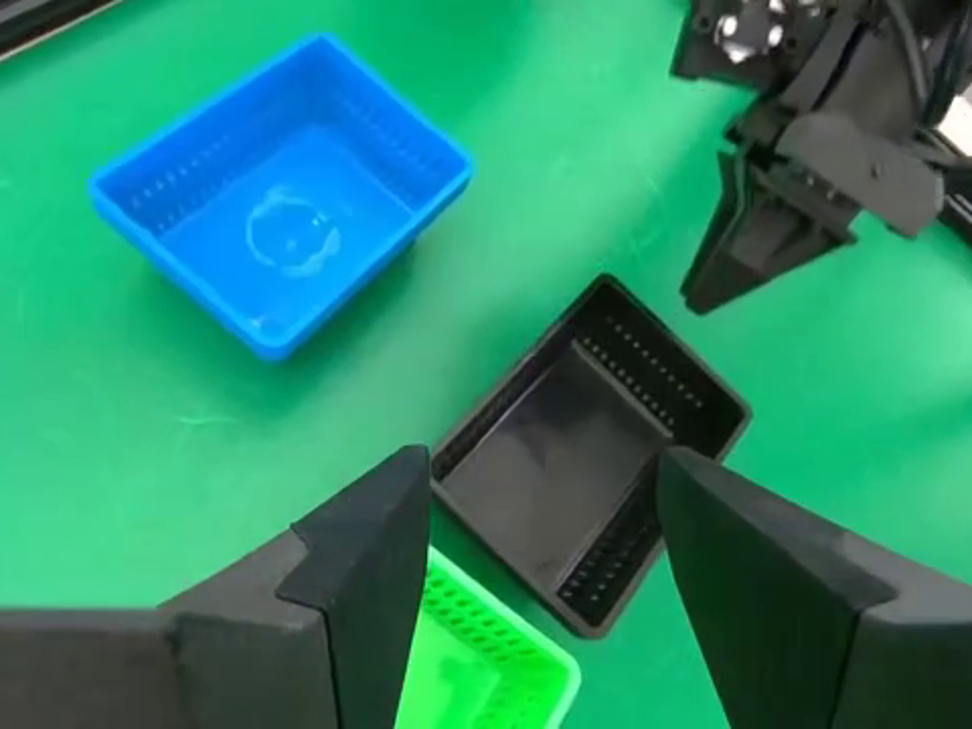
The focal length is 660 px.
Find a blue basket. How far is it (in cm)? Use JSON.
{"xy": [284, 191], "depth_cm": 37.4}
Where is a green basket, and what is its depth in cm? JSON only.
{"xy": [491, 671], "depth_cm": 31.5}
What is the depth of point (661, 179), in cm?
48.4
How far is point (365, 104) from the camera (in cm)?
36.1
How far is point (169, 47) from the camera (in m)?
0.40
